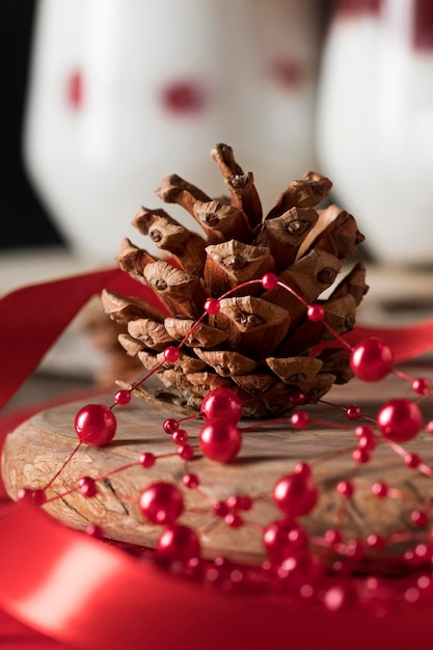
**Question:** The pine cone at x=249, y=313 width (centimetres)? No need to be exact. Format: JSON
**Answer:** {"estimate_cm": 5}

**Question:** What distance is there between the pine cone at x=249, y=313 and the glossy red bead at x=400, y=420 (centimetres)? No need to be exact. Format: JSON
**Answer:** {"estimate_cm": 4}

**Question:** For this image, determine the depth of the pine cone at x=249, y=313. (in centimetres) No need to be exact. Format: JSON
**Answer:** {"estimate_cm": 25}

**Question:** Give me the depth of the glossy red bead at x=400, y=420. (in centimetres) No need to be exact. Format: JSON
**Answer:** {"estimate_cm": 24}

